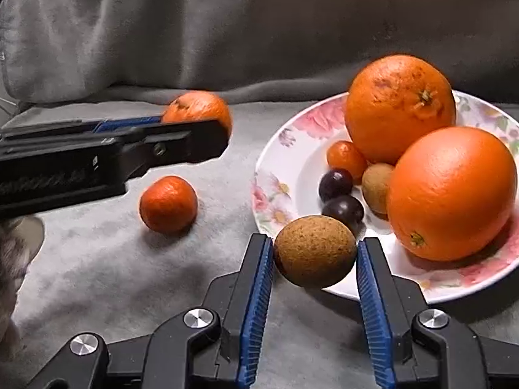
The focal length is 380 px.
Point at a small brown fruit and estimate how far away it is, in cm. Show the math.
Position in the image: (316, 246)
Edges: (315, 215), (315, 287)
Size in pixels = 287 - 215 = 72 px
Actual size ≈ 2.3 cm
Depth = focal length * actual size / size in pixels = 380 * 2.3 / 72 = 12.1 cm
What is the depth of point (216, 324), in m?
0.076
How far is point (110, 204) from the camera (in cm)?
27.4
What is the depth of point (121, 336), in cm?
18.2
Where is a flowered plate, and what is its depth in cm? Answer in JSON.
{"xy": [292, 164], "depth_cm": 24.7}
